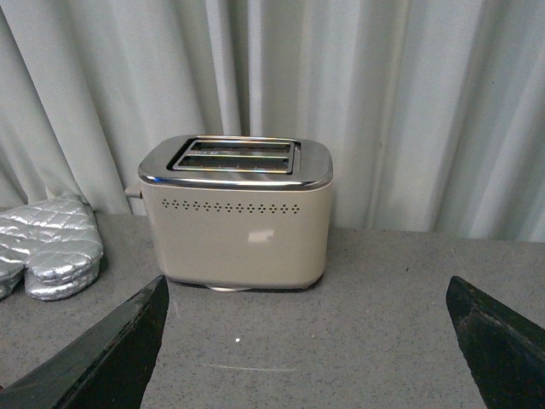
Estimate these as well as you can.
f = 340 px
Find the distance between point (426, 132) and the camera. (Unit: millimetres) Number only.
543

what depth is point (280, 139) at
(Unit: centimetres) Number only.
50

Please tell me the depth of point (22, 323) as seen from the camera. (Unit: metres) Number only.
0.44

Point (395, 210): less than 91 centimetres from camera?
yep

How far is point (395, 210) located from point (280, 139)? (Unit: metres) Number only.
0.28

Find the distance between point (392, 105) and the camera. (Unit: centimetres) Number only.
56

